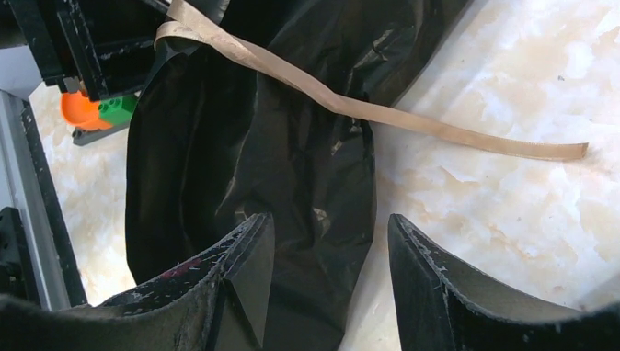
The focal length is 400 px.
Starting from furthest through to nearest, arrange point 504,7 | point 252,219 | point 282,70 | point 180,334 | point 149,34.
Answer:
point 504,7 → point 149,34 → point 282,70 → point 252,219 → point 180,334

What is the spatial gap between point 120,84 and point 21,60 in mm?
448

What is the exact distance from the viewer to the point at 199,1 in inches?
8.34

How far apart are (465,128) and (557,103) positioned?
56 millimetres

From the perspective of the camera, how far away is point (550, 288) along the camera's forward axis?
0.682 feet

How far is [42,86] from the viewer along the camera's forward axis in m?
0.528

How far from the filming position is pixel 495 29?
266 mm

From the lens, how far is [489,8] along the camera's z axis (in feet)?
0.896

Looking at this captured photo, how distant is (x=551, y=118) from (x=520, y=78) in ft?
0.112

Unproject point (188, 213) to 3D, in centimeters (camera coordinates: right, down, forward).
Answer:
(-6.5, 2.1, 22.0)

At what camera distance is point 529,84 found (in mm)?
244

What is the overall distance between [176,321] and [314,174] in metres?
0.179

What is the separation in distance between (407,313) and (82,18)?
0.202m

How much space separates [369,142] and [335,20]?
7.6 centimetres

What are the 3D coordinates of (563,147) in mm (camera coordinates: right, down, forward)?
(150, -17, 223)

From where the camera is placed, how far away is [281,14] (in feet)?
0.716

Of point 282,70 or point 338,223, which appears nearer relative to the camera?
point 282,70

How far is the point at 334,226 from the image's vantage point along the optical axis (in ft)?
0.774

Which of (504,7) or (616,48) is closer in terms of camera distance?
(616,48)

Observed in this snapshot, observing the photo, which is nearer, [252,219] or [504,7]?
[252,219]

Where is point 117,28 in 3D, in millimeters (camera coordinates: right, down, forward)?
(-104, -80, 220)

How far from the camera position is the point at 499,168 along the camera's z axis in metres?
0.238

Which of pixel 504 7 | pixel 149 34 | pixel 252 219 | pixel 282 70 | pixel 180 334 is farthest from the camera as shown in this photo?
pixel 504 7
